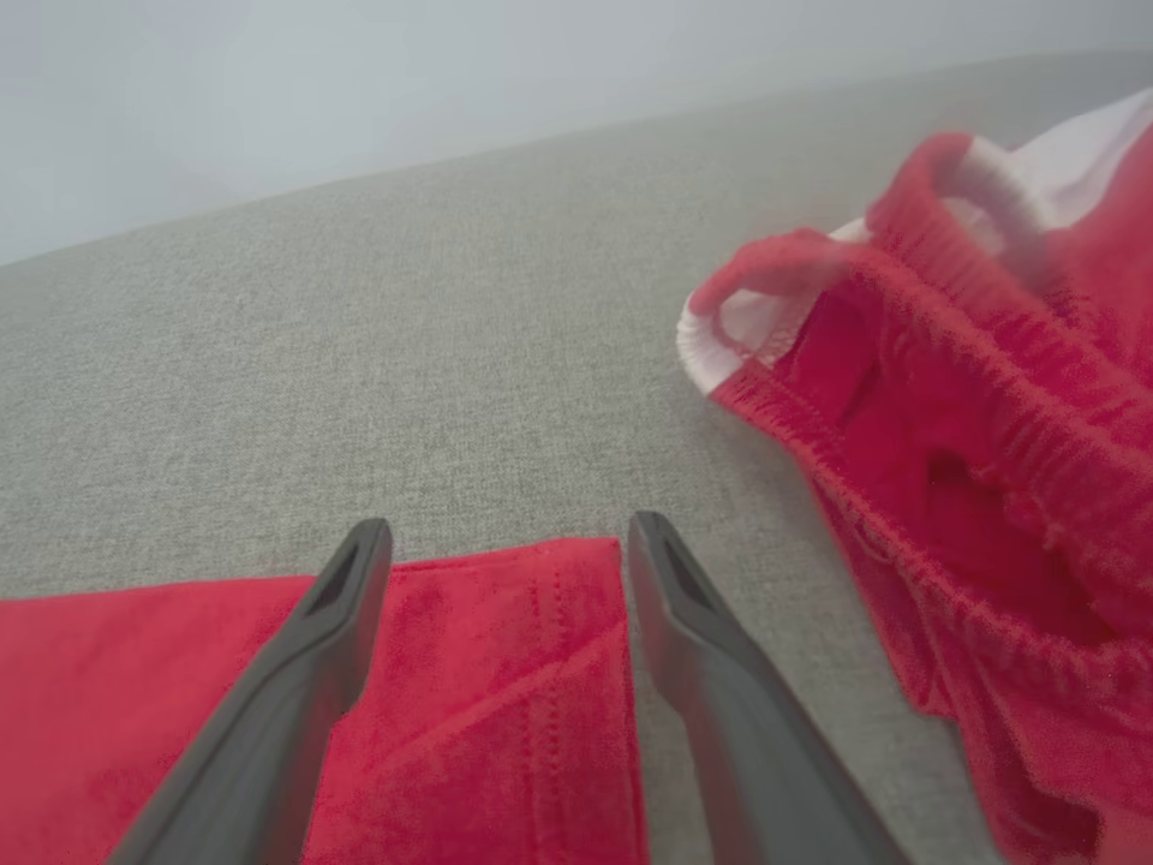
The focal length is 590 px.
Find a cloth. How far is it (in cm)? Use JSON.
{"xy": [1008, 392], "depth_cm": 7.9}
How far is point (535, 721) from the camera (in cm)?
10.9
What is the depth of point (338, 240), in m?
0.256
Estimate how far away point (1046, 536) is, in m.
0.081
